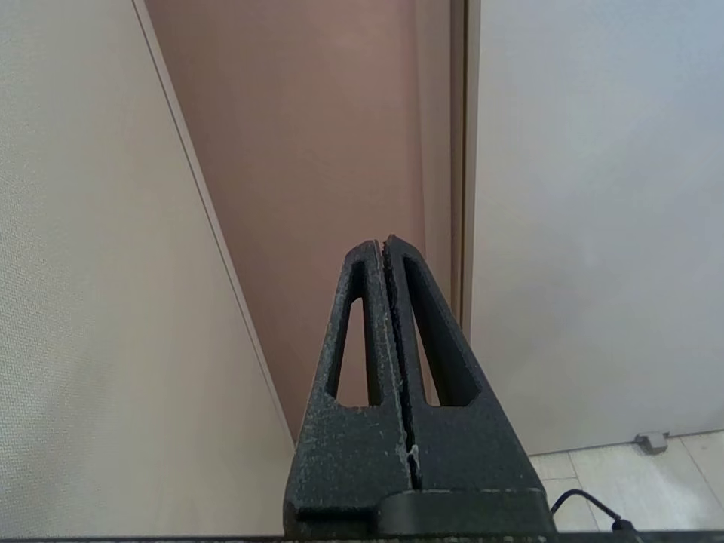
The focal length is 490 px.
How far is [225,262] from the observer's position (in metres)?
0.57

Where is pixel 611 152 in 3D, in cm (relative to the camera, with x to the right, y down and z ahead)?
(25.8, -12.3, 51.9)

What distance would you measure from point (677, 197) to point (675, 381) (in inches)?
12.78

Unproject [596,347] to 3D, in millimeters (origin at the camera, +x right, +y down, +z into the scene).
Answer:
(322, 105, 685)

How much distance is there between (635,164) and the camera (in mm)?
528

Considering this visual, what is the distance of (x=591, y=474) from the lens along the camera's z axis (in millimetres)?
803

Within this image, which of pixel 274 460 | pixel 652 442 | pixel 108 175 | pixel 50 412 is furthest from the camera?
pixel 652 442

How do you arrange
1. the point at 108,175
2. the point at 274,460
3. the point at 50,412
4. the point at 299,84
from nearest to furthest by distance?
the point at 50,412
the point at 108,175
the point at 299,84
the point at 274,460

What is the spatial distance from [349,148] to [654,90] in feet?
1.06

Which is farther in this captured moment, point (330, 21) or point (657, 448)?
point (657, 448)

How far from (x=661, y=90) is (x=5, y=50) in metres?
0.54

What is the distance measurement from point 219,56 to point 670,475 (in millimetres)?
898

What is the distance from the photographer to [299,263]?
70.0 centimetres

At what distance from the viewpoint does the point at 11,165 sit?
241mm

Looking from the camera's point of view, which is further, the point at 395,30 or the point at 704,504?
the point at 704,504

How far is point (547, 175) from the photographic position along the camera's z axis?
0.53 metres

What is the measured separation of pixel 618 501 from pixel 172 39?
0.90m

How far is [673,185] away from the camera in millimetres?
544

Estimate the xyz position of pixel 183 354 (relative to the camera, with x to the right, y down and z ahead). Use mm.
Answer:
(-157, 73, 419)

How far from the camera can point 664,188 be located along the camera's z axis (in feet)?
1.79

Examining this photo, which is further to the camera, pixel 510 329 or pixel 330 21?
pixel 510 329

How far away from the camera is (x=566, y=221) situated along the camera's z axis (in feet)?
1.85
